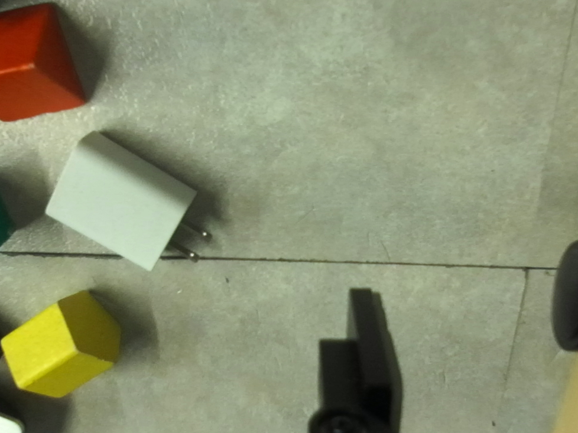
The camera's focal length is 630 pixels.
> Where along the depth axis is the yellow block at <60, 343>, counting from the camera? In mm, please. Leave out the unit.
293
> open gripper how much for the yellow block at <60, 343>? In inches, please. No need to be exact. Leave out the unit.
2
